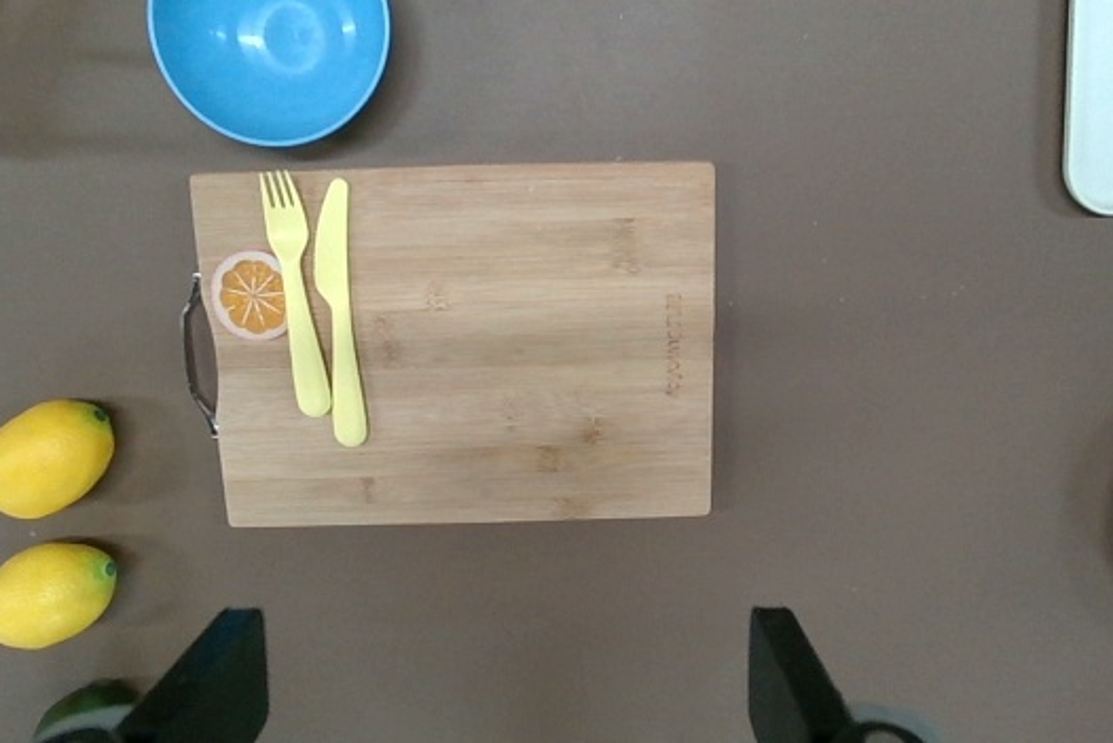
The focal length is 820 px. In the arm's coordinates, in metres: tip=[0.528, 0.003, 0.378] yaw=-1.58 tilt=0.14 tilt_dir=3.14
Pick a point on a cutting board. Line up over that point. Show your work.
Cutting board: pixel (534, 301)
Spot straight below the gripper: (543, 283)
Error right in the image ≈ -0.006 m
Error up in the image ≈ -0.011 m
Image right, in the arm's axes = (cos(yaw), sin(yaw)) = (cos(-1.58), sin(-1.58)) = (-0.009, -1.000)
Image up, in the arm's axes = (-sin(yaw), cos(yaw)) = (1.000, -0.009)
Move = error right · image right + error up · image up = -0.006 · (-0.009, -1.000) + (-0.011) · (1.000, -0.009) = (-0.011, 0.006) m
New position = tip + move = (0.528, 0.003) + (-0.011, 0.006) = (0.517, 0.009) m
Distance to move = √((-0.011)² + 0.006²) = 0.013 m
Lined up before the move (within 0.02 m)? 0.013 < 0.02, so yes
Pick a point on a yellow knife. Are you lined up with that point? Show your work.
Yellow knife: pixel (331, 233)
Spot straight below the gripper: (543, 283)
Error right in the image ≈ -0.132 m
Error up in the image ≈ 0.035 m
Image right, in the arm's axes = (cos(yaw), sin(yaw)) = (cos(-1.58), sin(-1.58)) = (-0.009, -1.000)
Image up, in the arm's axes = (-sin(yaw), cos(yaw)) = (1.000, -0.009)
Move = error right · image right + error up · image up = -0.132 · (-0.009, -1.000) + 0.035 · (1.000, -0.009) = (0.036, 0.132) m
New position = tip + move = (0.528, 0.003) + (0.036, 0.132) = (0.564, 0.135) m
Distance to move = √(0.036² + 0.132²) = 0.137 m
Lined up (within 0.02 m)? 0.137 ≥ 0.02, so no
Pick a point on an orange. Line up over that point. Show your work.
Orange: pixel (246, 284)
Spot straight below the gripper: (543, 283)
Error right in the image ≈ -0.188 m
Error up in the image ≈ 0.004 m
Image right, in the arm's axes = (cos(yaw), sin(yaw)) = (cos(-1.58), sin(-1.58)) = (-0.009, -1.000)
Image up, in the arm's axes = (-sin(yaw), cos(yaw)) = (1.000, -0.009)
Move = error right · image right + error up · image up = -0.188 · (-0.009, -1.000) + 0.004 · (1.000, -0.009) = (0.006, 0.188) m
New position = tip + move = (0.528, 0.003) + (0.006, 0.188) = (0.534, 0.191) m
Distance to move = √(0.006² + 0.188²) = 0.188 m
Lined up before the move (within 0.02 m)? 0.188 ≥ 0.02, so no
